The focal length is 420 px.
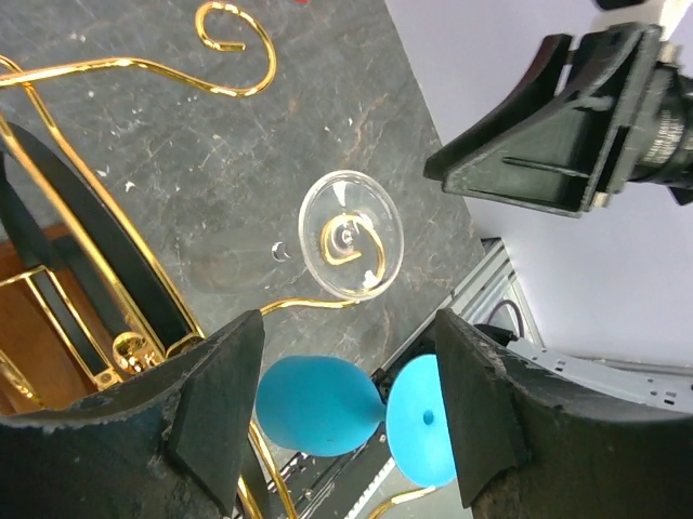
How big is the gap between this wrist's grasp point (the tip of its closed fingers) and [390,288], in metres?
0.476

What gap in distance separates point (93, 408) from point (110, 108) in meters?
0.418

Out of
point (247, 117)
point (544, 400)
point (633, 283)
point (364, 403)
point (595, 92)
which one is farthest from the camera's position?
point (633, 283)

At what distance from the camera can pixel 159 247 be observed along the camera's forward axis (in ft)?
1.375

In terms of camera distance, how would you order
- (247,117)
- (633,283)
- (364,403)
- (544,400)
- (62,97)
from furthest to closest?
(633,283) → (247,117) → (62,97) → (364,403) → (544,400)

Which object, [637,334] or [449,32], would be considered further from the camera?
[637,334]

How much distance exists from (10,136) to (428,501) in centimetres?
67.1

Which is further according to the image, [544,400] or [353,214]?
[353,214]

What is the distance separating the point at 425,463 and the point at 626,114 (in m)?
0.219

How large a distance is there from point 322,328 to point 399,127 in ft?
1.121

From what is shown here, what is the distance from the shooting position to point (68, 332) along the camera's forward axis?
0.339 m

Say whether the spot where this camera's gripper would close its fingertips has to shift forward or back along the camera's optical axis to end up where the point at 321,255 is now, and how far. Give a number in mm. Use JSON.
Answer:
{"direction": "forward", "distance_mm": 67}

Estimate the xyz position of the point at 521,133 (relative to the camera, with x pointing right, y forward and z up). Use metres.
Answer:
(0.092, 0.230, 0.069)

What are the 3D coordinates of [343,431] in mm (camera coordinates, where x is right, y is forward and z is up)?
(-7, 296, -122)

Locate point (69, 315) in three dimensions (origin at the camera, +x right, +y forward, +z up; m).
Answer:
(-0.231, 0.341, -0.046)

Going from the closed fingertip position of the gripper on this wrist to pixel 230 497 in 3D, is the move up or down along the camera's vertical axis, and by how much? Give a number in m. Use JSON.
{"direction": "down", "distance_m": 0.042}

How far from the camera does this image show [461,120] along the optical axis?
2.425 feet

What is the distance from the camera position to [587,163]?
9.28 inches

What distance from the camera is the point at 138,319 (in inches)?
5.73

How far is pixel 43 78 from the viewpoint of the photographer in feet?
0.522

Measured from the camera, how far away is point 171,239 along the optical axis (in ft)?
1.403

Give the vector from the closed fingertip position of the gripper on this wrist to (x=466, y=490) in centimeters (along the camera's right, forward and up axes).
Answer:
(3.1, -4.2, -4.0)

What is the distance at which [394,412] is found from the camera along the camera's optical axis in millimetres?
234

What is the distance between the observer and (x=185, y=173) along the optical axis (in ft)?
1.453

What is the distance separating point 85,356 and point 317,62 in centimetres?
45.1

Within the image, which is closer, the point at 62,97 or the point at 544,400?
the point at 544,400

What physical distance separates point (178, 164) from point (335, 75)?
0.270 m
